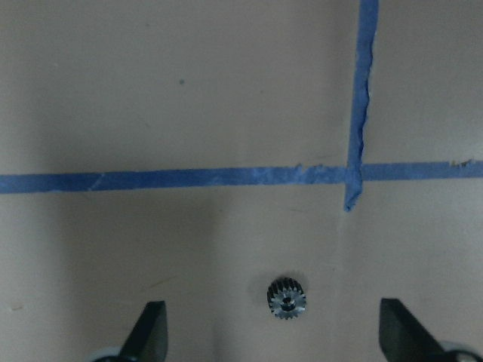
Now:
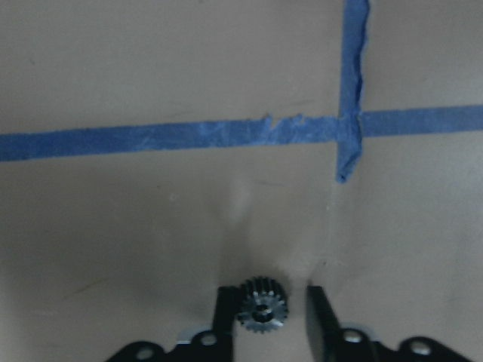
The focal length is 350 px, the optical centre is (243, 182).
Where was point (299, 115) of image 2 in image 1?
[321, 165]
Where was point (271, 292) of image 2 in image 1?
[295, 288]
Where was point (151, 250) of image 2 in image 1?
[210, 256]
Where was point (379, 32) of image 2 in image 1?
[375, 114]
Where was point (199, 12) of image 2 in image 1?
[259, 98]
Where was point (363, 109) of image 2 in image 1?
[363, 162]
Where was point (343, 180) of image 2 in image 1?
[349, 210]
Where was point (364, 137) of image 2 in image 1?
[363, 181]
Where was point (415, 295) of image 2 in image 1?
[398, 295]
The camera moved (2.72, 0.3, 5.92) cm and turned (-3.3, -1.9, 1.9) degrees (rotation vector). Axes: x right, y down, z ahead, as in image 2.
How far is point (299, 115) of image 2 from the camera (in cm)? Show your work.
Same point in image 1: (321, 165)
Lens distortion: small
Without the rotation = (321, 165) rotated by (3.3, 1.9, -1.9) degrees = (333, 142)
Disparity in x = 333 - 299 = 34 px
Pixels from centre = 333 - 243 = 90 px
Depth = (focal length · move right - pixels from centre · move ahead) / disparity = (350 · 2.72 - 90 · 5.92) / 34 = (952 - 532.8) / 34 = 419.2 / 34 = 12.3 cm
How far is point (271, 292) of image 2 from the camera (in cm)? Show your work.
Same point in image 1: (295, 288)
Lens distortion: small
Without the rotation = (295, 288) rotated by (3.3, 1.9, -1.9) degrees = (309, 265)
Disparity in x = 309 - 271 = 38 px
Pixels from centre = 309 - 243 = 66 px
Depth = (focal length · move right - pixels from centre · move ahead) / disparity = (350 · 2.72 - 66 · 5.92) / 38 = (952 - 390.72) / 38 = 561.28 / 38 = 14.8 cm
